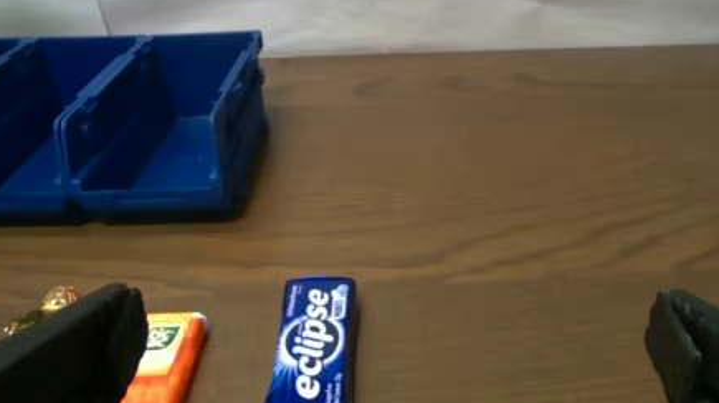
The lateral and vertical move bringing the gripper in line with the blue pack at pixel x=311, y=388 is 1.7 in to the left and 5.8 in down.
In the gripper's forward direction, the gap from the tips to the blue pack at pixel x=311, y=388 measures 3.3 in.
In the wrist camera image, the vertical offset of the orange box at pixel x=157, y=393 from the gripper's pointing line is 6.1 in down.
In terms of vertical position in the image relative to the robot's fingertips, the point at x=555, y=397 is further down.
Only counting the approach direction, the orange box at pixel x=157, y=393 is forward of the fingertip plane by 3.4 in.
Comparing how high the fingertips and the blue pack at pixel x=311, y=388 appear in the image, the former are higher.
